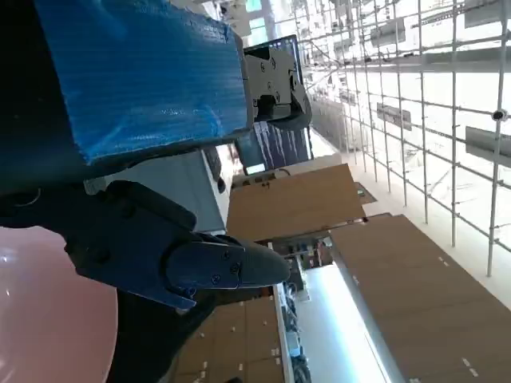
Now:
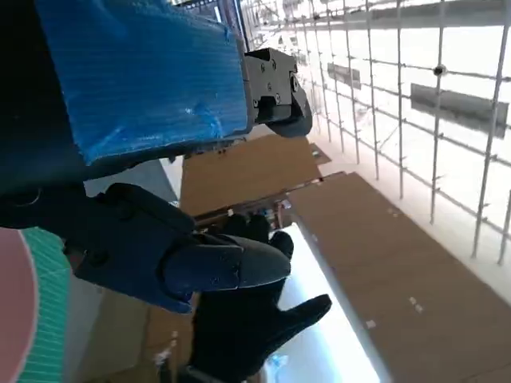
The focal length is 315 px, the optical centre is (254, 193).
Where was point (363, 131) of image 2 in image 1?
[412, 172]
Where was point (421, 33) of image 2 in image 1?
[479, 75]
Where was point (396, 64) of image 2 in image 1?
[450, 107]
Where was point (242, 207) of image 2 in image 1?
[281, 241]
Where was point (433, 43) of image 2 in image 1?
[493, 87]
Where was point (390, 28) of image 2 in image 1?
[444, 71]
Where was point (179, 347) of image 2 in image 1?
[207, 379]
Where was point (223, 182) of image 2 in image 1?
[264, 214]
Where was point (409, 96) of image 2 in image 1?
[464, 139]
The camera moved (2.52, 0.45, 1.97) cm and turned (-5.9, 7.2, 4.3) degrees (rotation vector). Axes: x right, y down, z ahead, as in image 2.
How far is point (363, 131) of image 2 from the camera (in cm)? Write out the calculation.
Match in image 1: (412, 172)
Lens distortion: small
With the camera's turn undone = (412, 172) rotated by (5.9, -7.2, -4.3) degrees = (364, 131)
Parallax in x = 364 - 363 = 1 px, too small to triangulate
Depth by eye ≈ 373.0 cm
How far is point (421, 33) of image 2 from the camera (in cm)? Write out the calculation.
Match in image 1: (479, 75)
Lens distortion: small
With the camera's turn undone = (479, 75) rotated by (5.9, -7.2, -4.3) degrees = (422, 32)
Parallax in x = 422 - 421 = 1 px, too small to triangulate
Depth by eye ≈ 238.8 cm
